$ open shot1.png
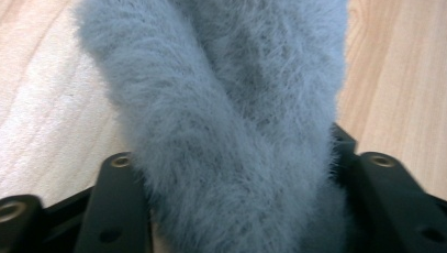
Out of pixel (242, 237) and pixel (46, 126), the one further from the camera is pixel (46, 126).
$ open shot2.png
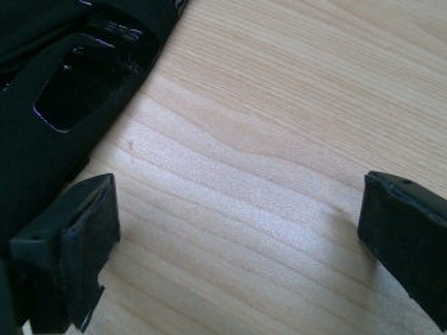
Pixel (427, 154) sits 12.1cm from the camera.
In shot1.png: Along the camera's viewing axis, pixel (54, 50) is 10.1cm out.
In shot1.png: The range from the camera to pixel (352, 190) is 7.5cm.
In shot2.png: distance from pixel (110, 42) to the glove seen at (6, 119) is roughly 5.3cm
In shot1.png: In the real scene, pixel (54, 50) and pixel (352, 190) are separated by 12.8cm, point to point.
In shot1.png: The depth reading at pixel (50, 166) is 9.1cm.
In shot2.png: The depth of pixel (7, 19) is 12.5cm.
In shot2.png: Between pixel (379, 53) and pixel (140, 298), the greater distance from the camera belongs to pixel (379, 53).
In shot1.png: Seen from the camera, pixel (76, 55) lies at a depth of 10.4cm.
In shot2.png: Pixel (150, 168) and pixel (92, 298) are 5.3cm apart.
